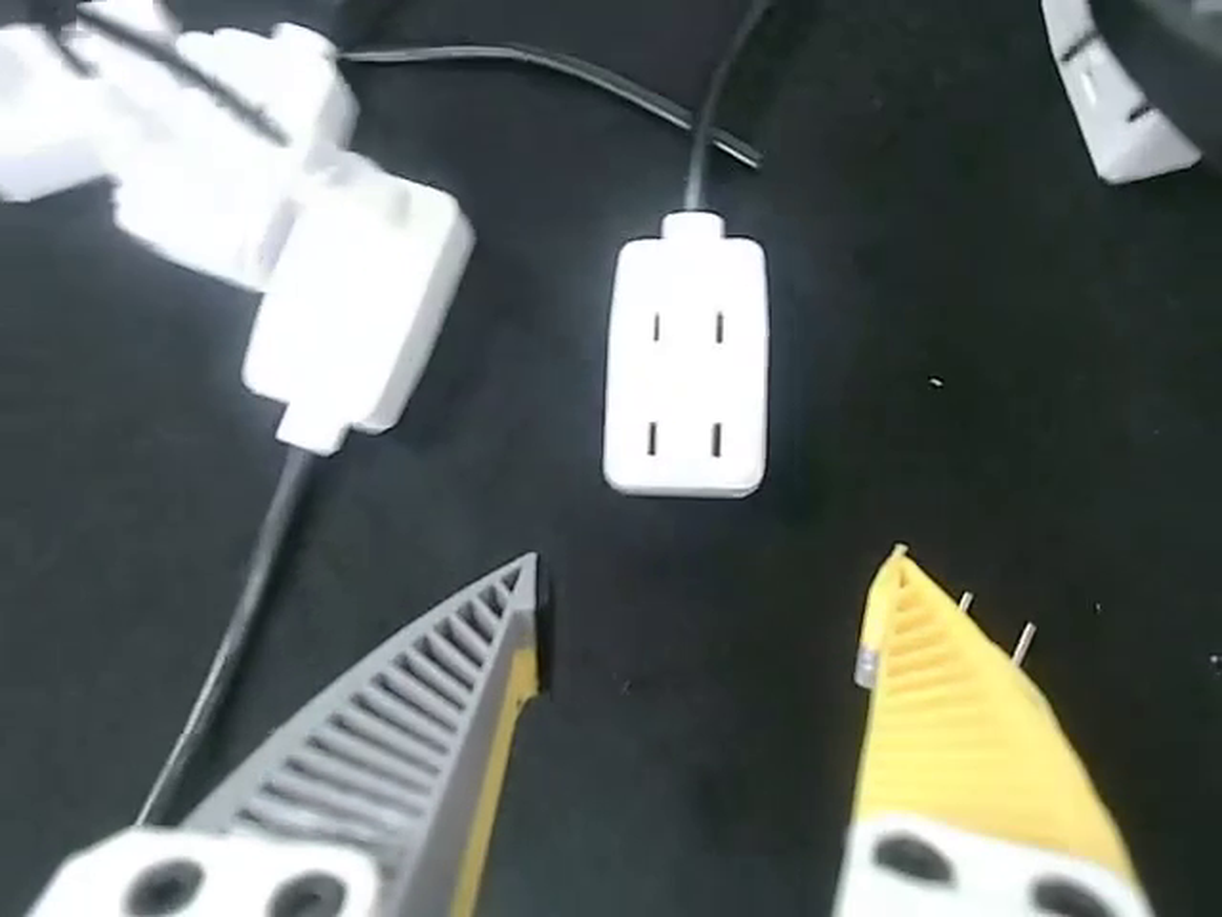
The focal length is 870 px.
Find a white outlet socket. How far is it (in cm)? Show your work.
Position in the image: (686, 362)
Opposite edges: (683, 495), (691, 212)
Apparent size = √((691 - 683)² + (495 - 212)²) = 283 px
Actual size ≈ 5.7 cm
Depth = focal length × actual size / apparent size = 870 × 5.7 / 283 = 17.5 cm
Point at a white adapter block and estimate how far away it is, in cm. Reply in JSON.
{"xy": [354, 306], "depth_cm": 16.7}
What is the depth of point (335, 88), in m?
0.18
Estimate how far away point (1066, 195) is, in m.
0.18
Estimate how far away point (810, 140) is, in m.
0.19
